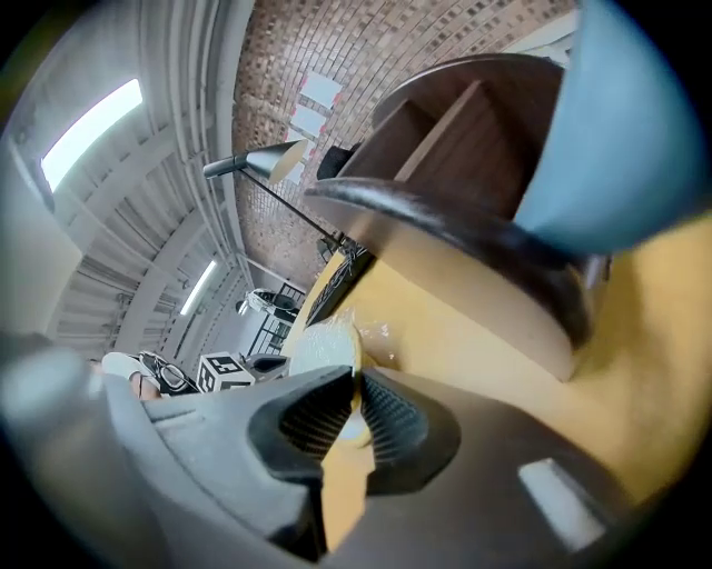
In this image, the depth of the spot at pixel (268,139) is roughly 127.5 centimeters.
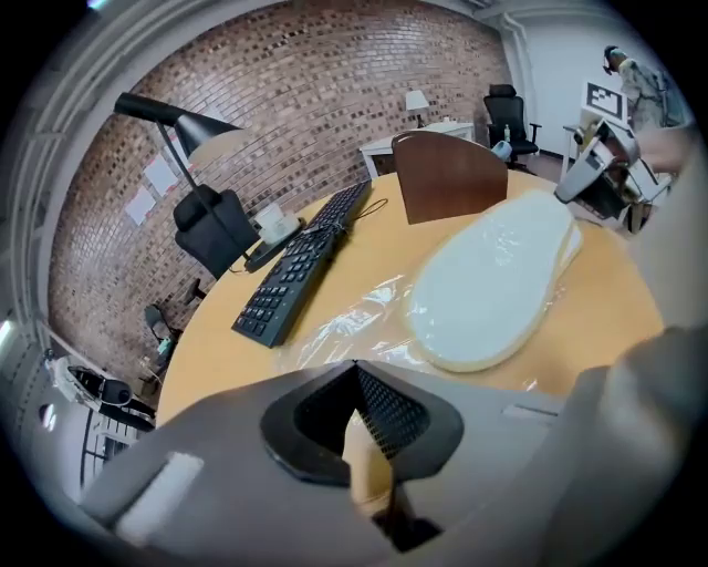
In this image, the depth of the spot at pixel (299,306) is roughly 20.6 centimeters.
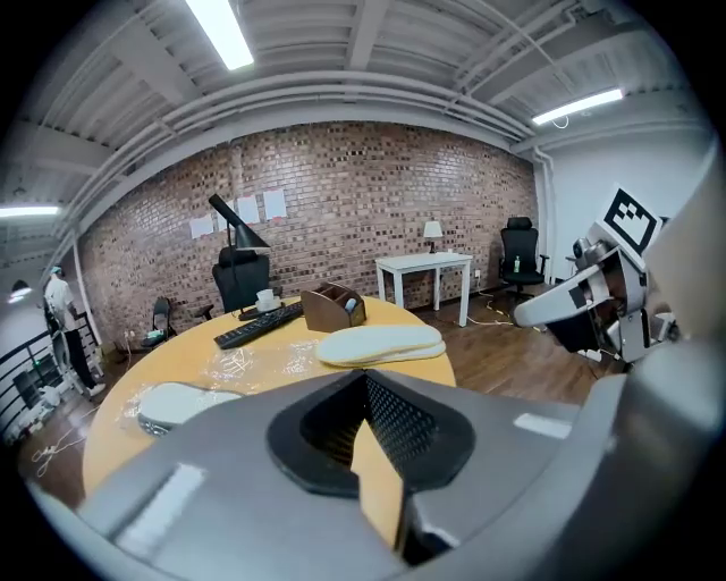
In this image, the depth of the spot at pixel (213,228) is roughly 146.2 centimeters.
